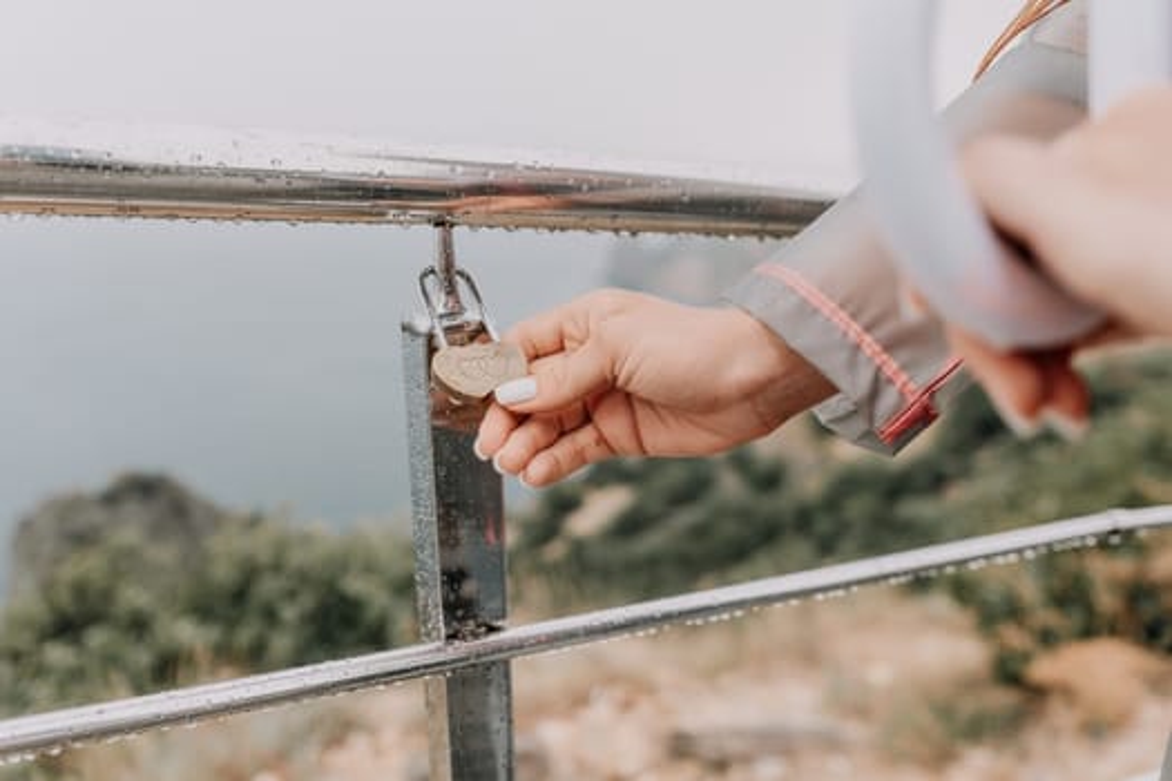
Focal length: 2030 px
does the surface at (x=865, y=324) sit closer to the lens than the surface at (x=1130, y=208) does No.
Need the farther of the jacket cuff and the surface at (x=918, y=217) from the camera. Tell me briefly. I think the jacket cuff.
Distance of the surface at (x=14, y=181) from camera < 70 centimetres? No.
Please give distance of the jacket cuff at pixel (x=858, y=358) from the surface at (x=14, y=181). Round it. Tell me briefly. Somewhere around 41 centimetres.
Calculate the distance from the surface at (x=1130, y=208) to the surface at (x=865, y=324). Round it. Tell me briefly. Close to 31 centimetres.
